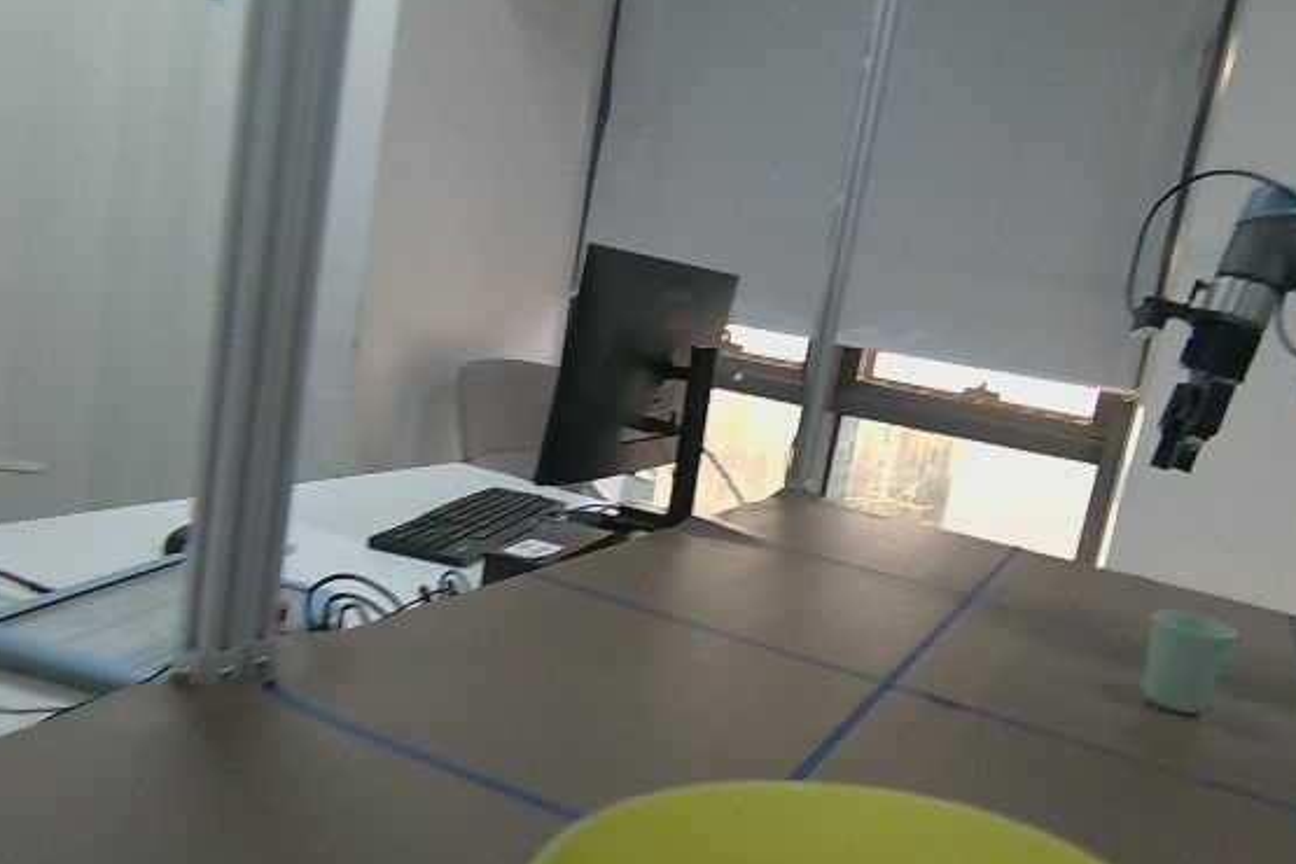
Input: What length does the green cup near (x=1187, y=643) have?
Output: 4.1 inches
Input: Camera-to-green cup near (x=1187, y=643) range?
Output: 41.0 inches
